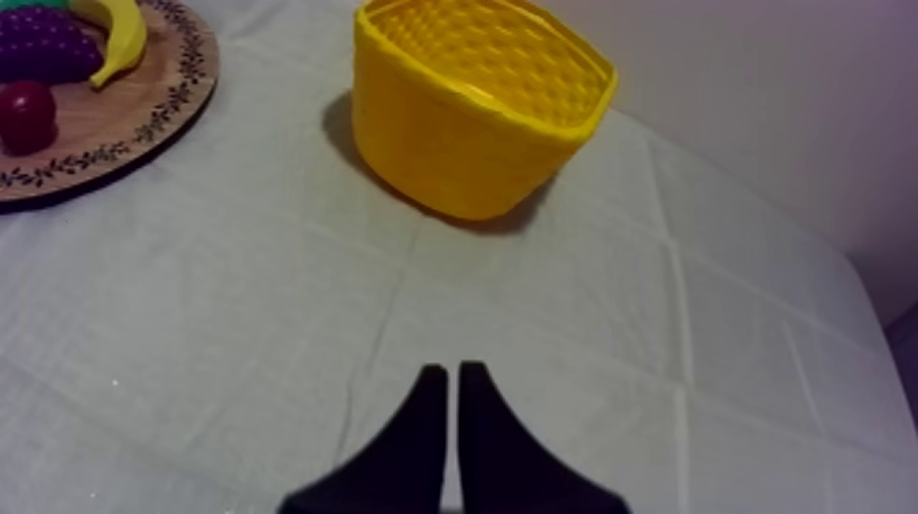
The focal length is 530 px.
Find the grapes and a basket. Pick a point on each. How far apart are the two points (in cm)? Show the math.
Grapes: at (49, 51), depth ≈ 27.0 cm
Basket: at (471, 108), depth ≈ 29.3 cm
Difference in the image plane ≈ 31.0 cm
Depth difference = 29.3 - 27.0 = 2.3 cm
Distance = √(difference in the image plane² + depth difference²) = √(31.0² + 2.3²) = 31.1 cm
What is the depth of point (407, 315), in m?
0.314
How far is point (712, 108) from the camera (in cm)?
57.4
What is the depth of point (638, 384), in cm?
34.1
